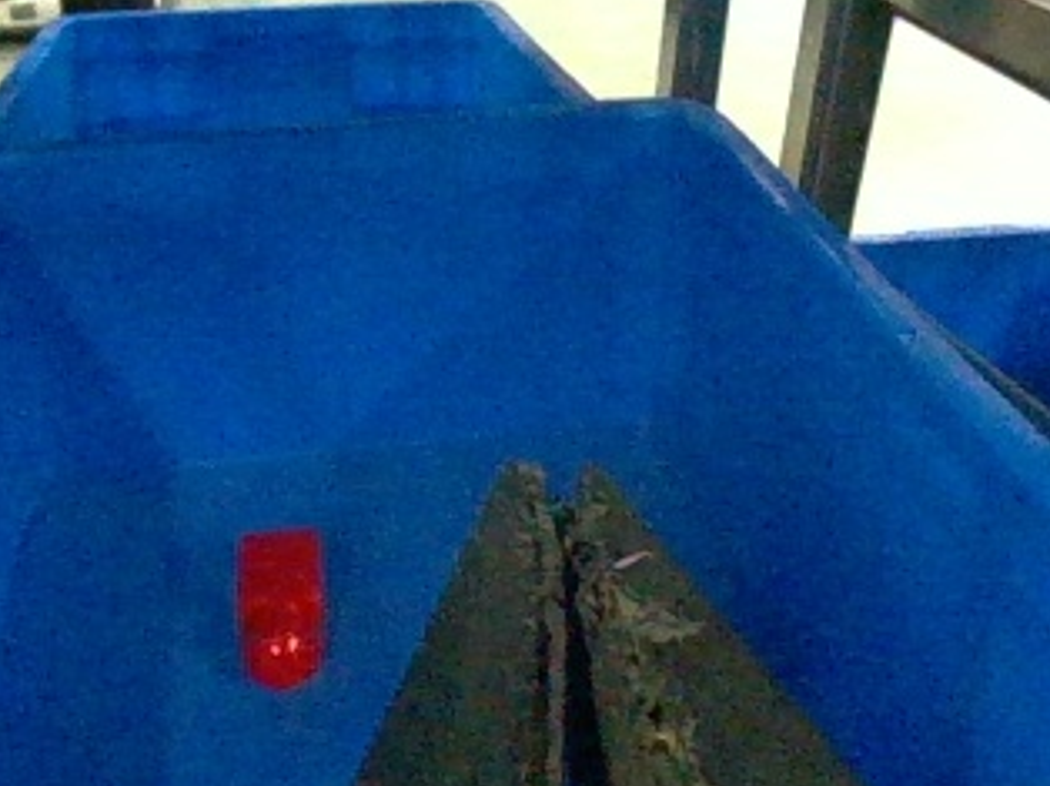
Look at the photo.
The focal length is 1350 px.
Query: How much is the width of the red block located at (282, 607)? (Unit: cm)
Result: The breadth of the red block located at (282, 607) is about 3.2 centimetres.
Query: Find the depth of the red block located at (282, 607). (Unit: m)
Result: From the lens, the red block located at (282, 607) is about 0.504 metres away.
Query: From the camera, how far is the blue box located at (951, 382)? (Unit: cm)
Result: Seen from the camera, the blue box located at (951, 382) lies at a depth of 37.9 centimetres.
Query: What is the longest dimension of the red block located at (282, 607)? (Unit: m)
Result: The actual length of the red block located at (282, 607) is close to 0.063 metres.
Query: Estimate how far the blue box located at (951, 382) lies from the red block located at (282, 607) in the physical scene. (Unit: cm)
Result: The direct distance between the red block located at (282, 607) and the blue box located at (951, 382) works out to 25.8 centimetres.
